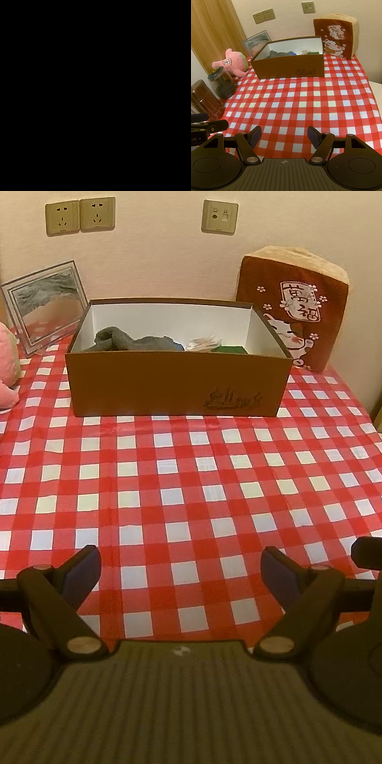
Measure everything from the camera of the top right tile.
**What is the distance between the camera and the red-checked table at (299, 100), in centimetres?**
Maybe 42.2cm.

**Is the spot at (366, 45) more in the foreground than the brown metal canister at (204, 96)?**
No

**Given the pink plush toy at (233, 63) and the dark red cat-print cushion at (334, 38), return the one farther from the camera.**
The pink plush toy lies farther out.

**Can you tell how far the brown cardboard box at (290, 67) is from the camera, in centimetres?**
The brown cardboard box at (290, 67) sits about 47.9cm away.

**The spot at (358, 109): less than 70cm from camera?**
Yes

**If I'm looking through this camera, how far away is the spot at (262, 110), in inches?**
16.8in.

